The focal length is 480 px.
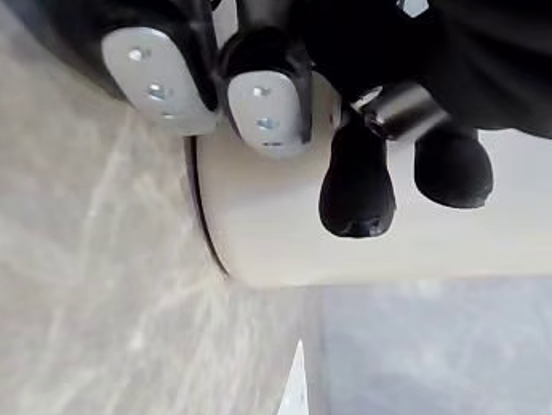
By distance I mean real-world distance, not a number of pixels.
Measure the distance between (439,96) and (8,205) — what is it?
0.220ft

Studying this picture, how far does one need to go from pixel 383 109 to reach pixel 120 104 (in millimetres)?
56

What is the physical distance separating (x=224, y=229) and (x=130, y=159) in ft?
0.134

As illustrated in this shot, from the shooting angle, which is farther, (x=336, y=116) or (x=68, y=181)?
(x=336, y=116)

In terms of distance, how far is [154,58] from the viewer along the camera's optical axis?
0.262ft

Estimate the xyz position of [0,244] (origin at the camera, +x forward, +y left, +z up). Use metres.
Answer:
(0.075, 0.038, -0.005)

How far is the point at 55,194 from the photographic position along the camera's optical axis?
86mm

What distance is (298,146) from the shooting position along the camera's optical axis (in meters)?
0.103

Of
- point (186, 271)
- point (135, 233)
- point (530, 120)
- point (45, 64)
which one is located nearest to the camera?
point (530, 120)

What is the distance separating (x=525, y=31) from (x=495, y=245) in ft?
0.280

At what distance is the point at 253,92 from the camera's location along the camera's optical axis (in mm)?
87

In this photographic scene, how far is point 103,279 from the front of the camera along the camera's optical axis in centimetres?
9.7

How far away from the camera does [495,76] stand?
58 mm

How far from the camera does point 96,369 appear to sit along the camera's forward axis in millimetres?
95

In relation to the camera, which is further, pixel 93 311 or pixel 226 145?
pixel 226 145

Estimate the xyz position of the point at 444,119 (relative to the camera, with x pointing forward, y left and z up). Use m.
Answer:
(0.081, -0.030, 0.016)

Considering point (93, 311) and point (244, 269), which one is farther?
point (244, 269)

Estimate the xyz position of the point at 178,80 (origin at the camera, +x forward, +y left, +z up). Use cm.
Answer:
(8.7, 1.7, 2.3)

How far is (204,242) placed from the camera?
146mm

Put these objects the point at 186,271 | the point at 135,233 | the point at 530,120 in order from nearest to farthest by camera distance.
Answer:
the point at 530,120 → the point at 135,233 → the point at 186,271

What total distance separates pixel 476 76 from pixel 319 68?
35mm

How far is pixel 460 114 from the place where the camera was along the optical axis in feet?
0.239

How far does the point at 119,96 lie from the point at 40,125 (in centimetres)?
2.4
